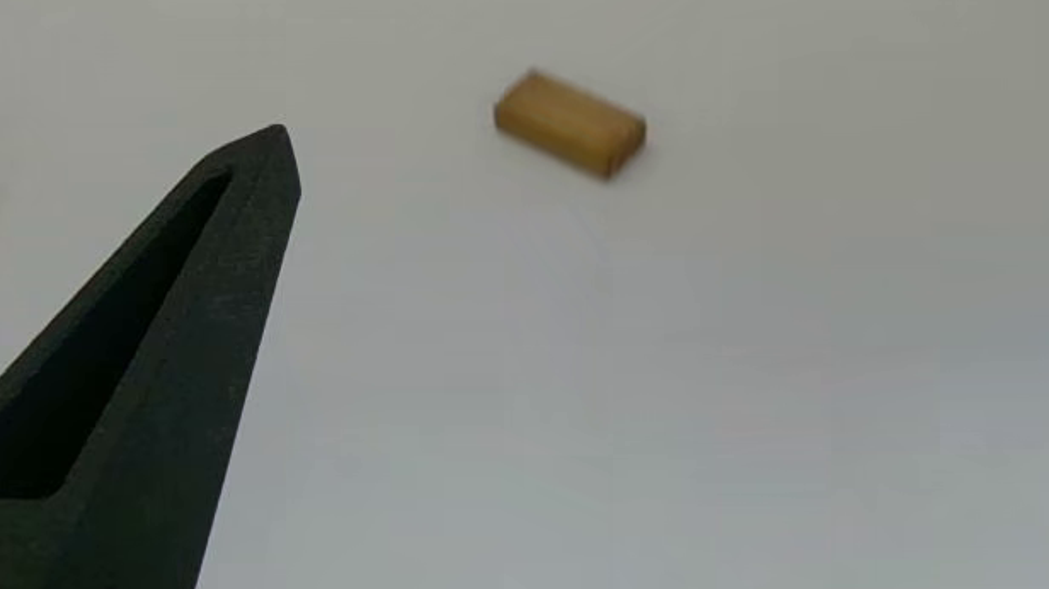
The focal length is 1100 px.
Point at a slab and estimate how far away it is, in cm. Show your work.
Pixel: (569, 125)
Edge pixels: (504, 92), (634, 155)
Span in pixels = √((634 - 504)² + (155 - 92)²) = 144 px
True span ≈ 6.1 cm
Depth = focal length · true span / span in pixels = 1100 · 6.1 / 144 = 46.6 cm
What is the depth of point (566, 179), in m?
0.44
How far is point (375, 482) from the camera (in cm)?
34.8
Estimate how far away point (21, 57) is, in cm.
50.5
